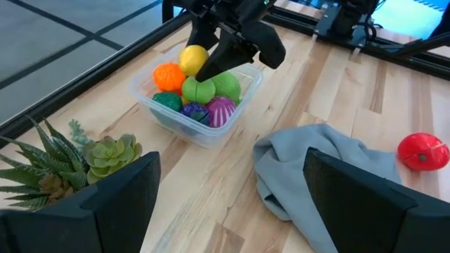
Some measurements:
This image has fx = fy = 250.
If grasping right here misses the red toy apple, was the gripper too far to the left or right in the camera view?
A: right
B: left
B
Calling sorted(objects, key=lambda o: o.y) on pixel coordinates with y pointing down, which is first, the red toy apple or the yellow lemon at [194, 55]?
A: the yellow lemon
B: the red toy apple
A
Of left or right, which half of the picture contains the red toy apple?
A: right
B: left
A
